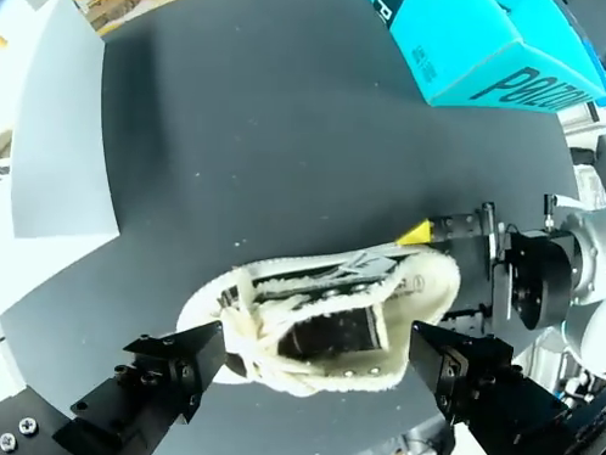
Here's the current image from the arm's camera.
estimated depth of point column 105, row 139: 20.7 cm
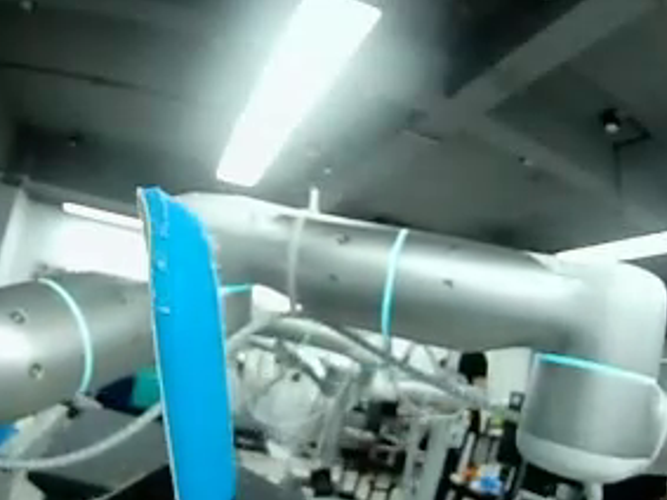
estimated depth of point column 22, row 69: 291.7 cm
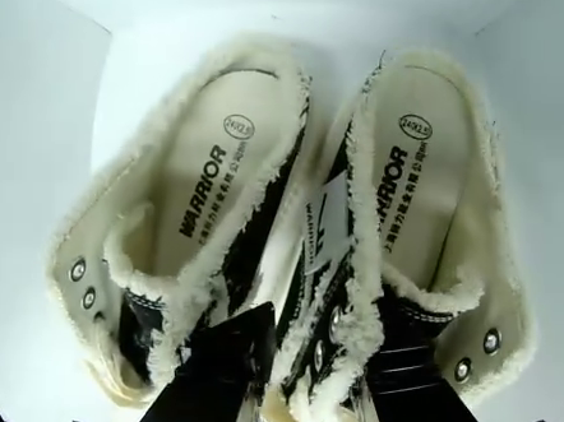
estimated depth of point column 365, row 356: 6.5 cm
